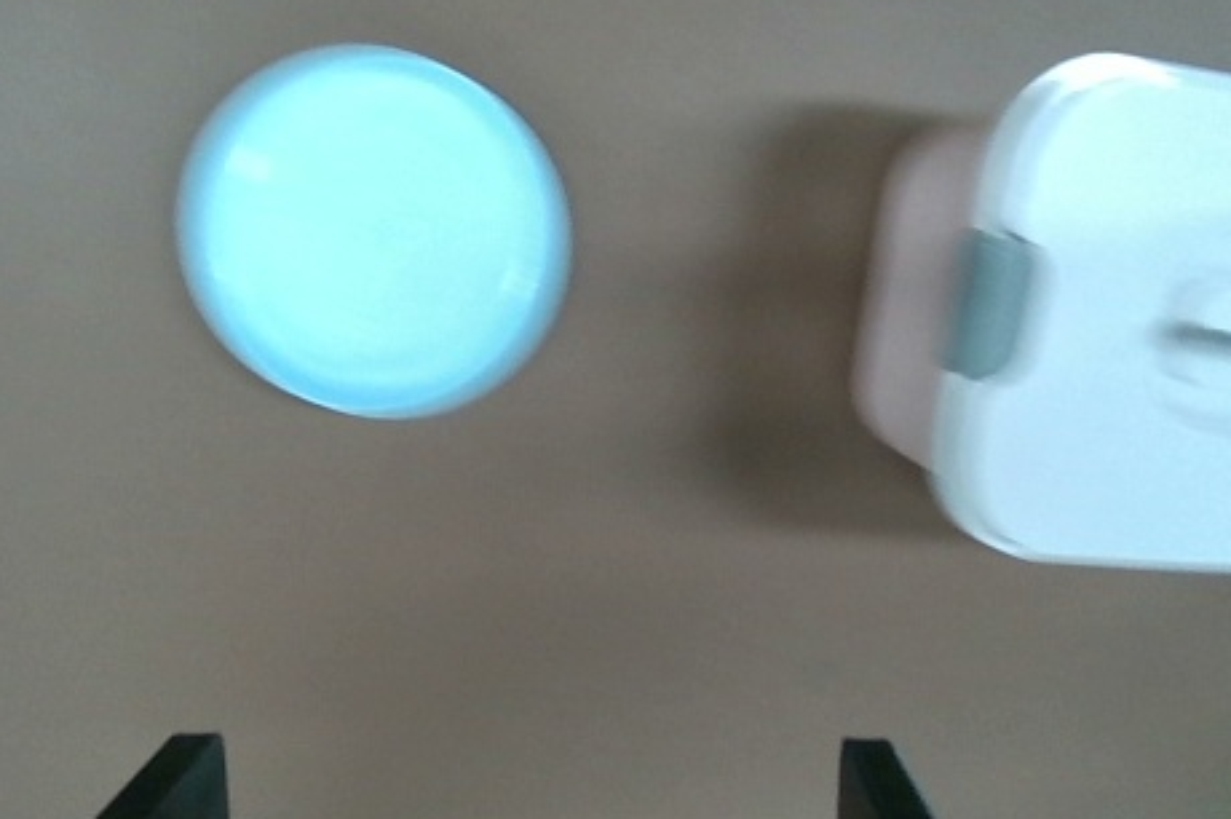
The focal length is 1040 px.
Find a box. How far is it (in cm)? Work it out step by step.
Position in the image: (1178, 314)
Edge pixels: (1178, 569), (1204, 72)
Apparent size = √((1204 - 1178)² + (569 - 72)²) = 498 px
Physical size ≈ 24.7 cm
Distance = focal length × physical size / apparent size = 1040 × 24.7 / 498 = 51.6 cm
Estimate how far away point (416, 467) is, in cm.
58.0
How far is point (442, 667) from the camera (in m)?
0.609
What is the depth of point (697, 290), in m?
0.597
